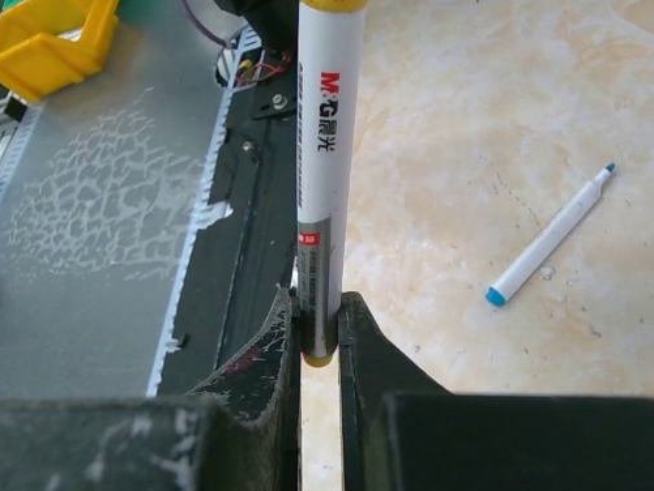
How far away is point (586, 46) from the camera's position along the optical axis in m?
0.35

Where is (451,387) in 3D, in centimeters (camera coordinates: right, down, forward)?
(7.2, 8.2, 29.8)

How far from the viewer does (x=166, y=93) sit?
57.9cm

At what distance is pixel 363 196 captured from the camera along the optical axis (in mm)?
389

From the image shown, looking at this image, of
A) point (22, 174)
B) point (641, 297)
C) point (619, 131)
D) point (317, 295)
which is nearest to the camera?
point (317, 295)

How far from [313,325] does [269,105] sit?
37.9 cm

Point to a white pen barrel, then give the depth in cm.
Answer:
(323, 136), 8.9 cm

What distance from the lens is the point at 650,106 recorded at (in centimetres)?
30.9

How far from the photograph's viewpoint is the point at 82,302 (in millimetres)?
486

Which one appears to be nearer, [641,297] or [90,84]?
[641,297]

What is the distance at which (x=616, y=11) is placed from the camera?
349 mm

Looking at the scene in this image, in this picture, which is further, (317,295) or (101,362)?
(101,362)

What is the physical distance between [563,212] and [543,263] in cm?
3.2

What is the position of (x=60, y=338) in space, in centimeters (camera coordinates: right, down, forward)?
(-24.6, 8.6, 47.9)

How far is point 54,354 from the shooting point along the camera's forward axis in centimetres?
47.4

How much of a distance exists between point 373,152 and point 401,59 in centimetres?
9.4

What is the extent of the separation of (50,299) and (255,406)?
51.3 centimetres

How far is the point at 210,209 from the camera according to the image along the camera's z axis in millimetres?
456
